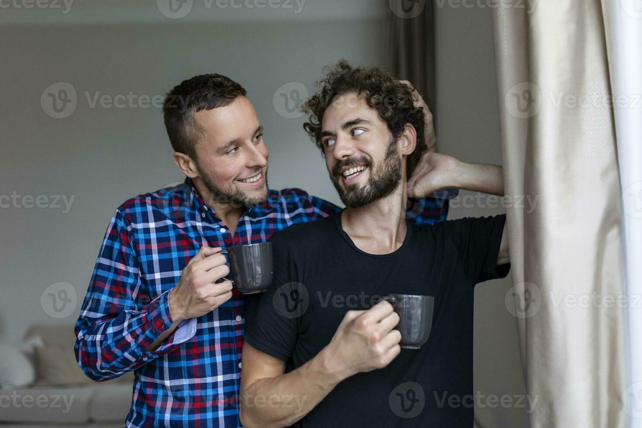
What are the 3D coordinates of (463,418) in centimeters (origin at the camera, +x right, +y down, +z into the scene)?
(35, 51, 147)

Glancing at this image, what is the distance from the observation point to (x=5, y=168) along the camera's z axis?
4676 millimetres

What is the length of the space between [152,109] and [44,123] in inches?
34.4

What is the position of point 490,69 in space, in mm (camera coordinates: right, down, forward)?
(769, -656, 2693)

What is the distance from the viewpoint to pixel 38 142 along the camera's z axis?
471 centimetres

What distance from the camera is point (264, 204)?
5.90 feet

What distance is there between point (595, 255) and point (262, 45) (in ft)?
12.7

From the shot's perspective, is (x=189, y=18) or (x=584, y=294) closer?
(x=584, y=294)

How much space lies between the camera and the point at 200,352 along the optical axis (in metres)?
1.60

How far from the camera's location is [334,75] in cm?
184

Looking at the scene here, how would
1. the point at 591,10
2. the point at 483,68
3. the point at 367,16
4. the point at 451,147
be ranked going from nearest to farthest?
1. the point at 591,10
2. the point at 483,68
3. the point at 451,147
4. the point at 367,16

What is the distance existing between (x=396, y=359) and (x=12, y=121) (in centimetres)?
433

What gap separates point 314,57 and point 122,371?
137 inches

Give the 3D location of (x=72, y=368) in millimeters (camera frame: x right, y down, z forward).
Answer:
(-1711, 1064, 4086)

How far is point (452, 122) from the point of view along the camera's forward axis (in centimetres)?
339

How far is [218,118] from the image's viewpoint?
173 cm

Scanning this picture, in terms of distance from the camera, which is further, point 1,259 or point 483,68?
point 1,259

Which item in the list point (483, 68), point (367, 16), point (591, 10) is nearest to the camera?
point (591, 10)

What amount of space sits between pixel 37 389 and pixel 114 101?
2.22m

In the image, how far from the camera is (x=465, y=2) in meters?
3.01

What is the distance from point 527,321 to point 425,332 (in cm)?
21

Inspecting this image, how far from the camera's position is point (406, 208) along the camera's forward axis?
1877 millimetres

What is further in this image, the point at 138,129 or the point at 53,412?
the point at 138,129
